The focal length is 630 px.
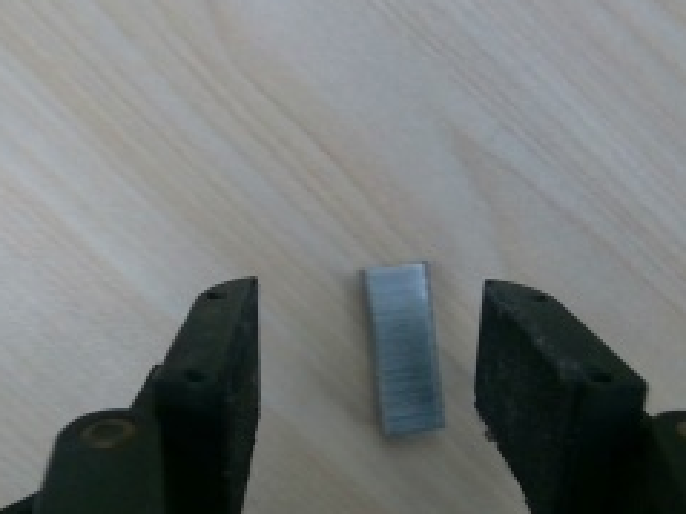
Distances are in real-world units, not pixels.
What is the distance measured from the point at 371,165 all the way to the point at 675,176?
67mm

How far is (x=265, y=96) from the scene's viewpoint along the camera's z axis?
0.134 metres

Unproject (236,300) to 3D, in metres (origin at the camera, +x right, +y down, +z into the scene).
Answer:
(-0.016, 0.006, 0.091)

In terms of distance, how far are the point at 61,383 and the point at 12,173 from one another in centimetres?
4.6

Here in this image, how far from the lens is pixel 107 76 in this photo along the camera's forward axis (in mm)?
132

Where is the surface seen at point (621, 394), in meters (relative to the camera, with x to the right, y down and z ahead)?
(0.031, 0.016, 0.071)

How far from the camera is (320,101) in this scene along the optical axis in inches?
5.32

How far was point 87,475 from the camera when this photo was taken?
0.059 metres

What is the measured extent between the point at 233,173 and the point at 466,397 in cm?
7.0

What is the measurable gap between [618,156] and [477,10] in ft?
0.144

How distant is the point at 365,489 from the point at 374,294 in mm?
45

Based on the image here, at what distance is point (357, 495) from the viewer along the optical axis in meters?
0.136

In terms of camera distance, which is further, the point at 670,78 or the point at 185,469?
the point at 670,78

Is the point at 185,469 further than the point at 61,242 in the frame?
No

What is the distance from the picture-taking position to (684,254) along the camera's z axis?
14.0cm

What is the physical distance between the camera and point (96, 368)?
13.2 cm

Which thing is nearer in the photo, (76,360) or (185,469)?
(185,469)

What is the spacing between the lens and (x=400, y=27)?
13.6cm

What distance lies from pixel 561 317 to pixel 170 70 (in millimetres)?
94

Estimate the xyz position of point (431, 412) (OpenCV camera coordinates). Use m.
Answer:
(0.018, 0.032, 0.126)

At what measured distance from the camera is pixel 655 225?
0.140m
